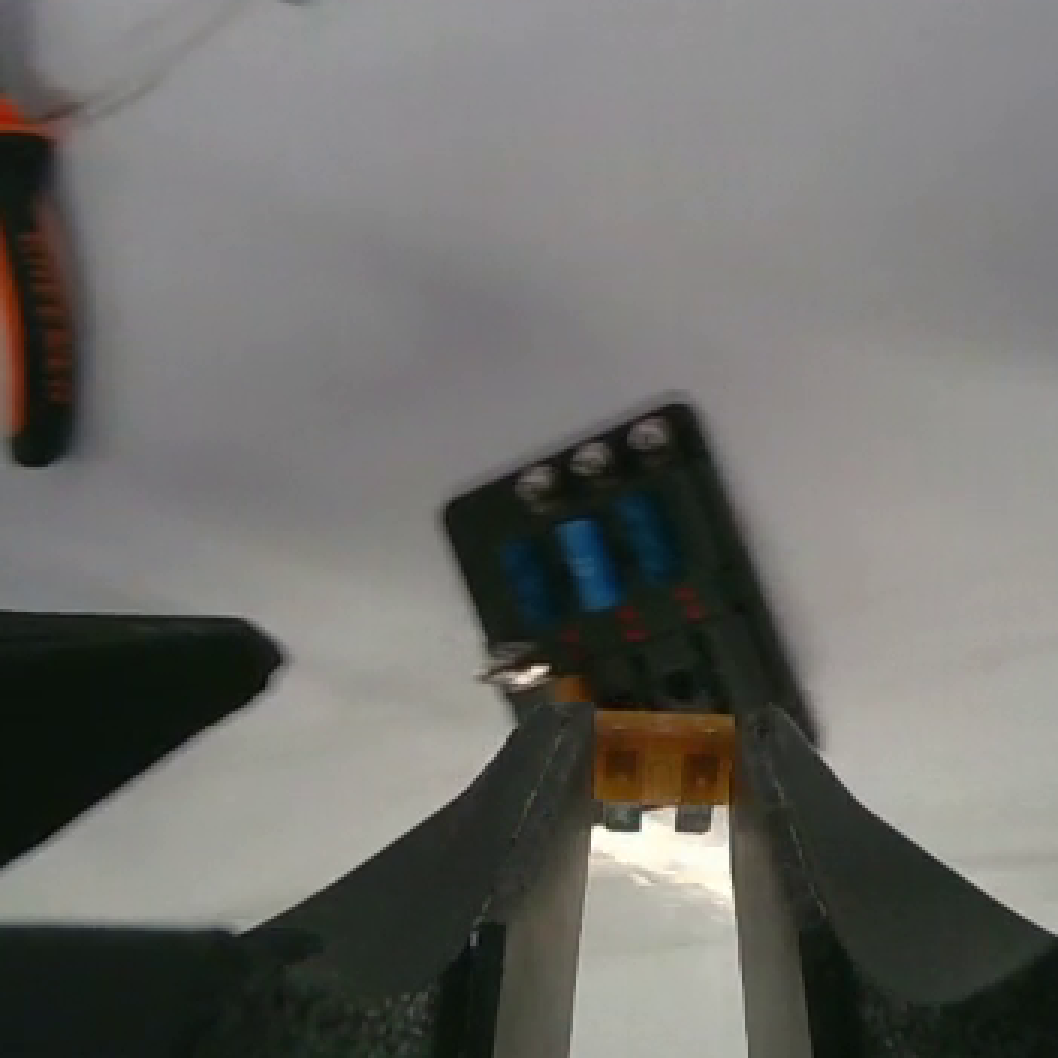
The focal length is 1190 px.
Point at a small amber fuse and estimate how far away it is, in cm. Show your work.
Pixel: (661, 758)
Endpoints: (662, 807), (667, 713)
Span in pixels = sqrt((667 - 662)**2 + (807 - 713)**2) = 94 px
Real span ~ 1.1 cm
Depth = focal length * real span / span in pixels = 1190 * 1.1 / 94 = 13.9 cm
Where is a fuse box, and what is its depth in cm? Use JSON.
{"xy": [616, 583], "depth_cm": 24.8}
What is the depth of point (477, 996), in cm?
6.8
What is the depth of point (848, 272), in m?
0.24
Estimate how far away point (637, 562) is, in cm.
24.8
